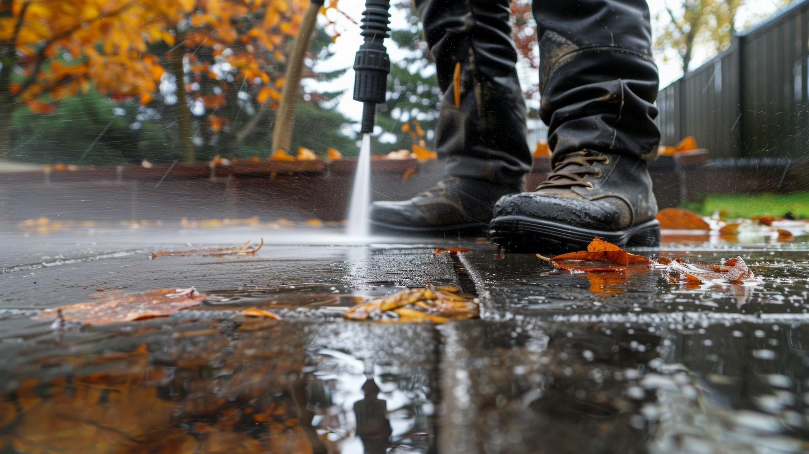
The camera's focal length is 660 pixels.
Question: what's the real distance the boot sole at (565, 235) to the wet leaf on pavement at (126, 306)
A: 61 cm
B: 105 cm
Answer: A

Question: What's the work boot at (581, 206)'s width?
A: 9 cm
B: 21 cm
C: 33 cm
D: 14 cm
Answer: D

Question: Give an estimate of the distance between the dry leaf cluster at (420, 306) and the work boot at (581, 206).
A: 51 cm
B: 33 cm
Answer: A

Question: What's the end-to-end length of the dry leaf cluster at (420, 306)?
A: 11 cm
B: 20 cm
Answer: A

Question: Which lies at the greater depth: the dry leaf cluster at (420, 306) or the boot sole at (565, 235)?
A: the boot sole
B: the dry leaf cluster
Answer: A

Question: Does the wet leaf on pavement at (126, 306) or the work boot at (581, 206) sit farther from the camera?
A: the wet leaf on pavement
B: the work boot
Answer: B

